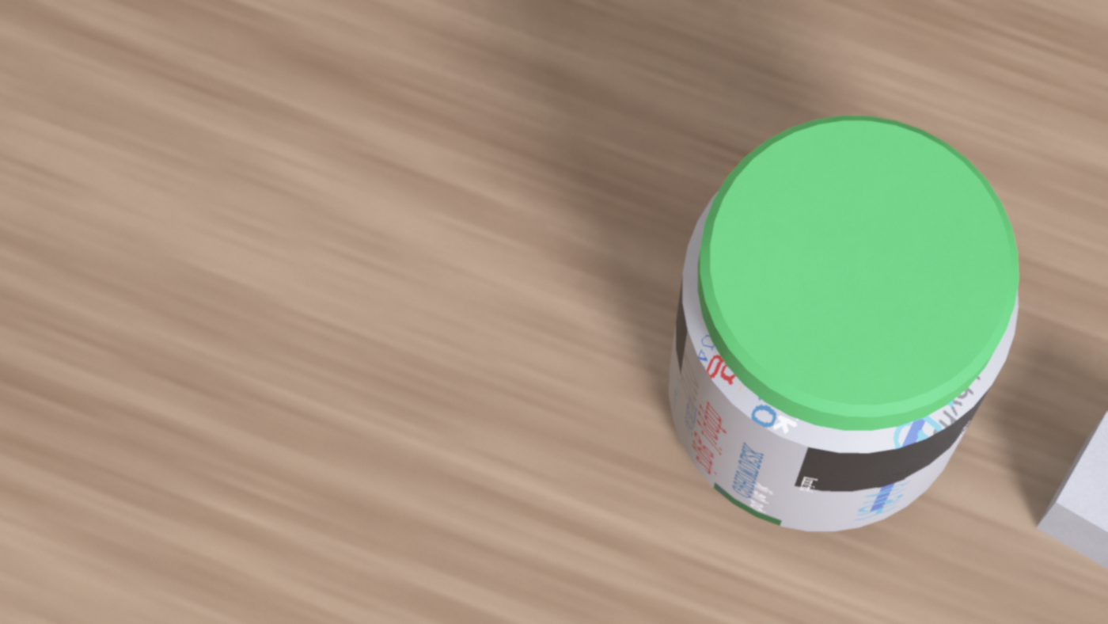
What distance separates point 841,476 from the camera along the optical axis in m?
0.57

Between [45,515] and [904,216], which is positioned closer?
[904,216]

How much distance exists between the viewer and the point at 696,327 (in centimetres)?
55.3

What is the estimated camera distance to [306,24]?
0.66m

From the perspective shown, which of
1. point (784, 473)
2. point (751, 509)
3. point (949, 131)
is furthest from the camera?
point (949, 131)

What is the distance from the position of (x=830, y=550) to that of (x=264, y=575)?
0.14 meters

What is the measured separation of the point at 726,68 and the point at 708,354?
0.13m

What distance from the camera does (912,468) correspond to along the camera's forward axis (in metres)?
0.57

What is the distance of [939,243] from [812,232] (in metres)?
0.03

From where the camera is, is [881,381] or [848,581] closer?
[881,381]

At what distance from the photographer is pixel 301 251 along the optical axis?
25.40 inches

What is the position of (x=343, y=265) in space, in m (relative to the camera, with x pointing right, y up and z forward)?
(-0.053, 0.012, 0.644)

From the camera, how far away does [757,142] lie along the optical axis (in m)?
0.65

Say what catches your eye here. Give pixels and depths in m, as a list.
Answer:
- jar (840, 321): 0.534 m

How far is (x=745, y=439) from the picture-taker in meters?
0.56

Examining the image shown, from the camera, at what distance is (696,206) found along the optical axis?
649 mm

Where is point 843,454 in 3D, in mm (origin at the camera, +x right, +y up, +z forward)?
(62, -30, 548)

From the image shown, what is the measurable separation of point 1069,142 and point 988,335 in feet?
0.45
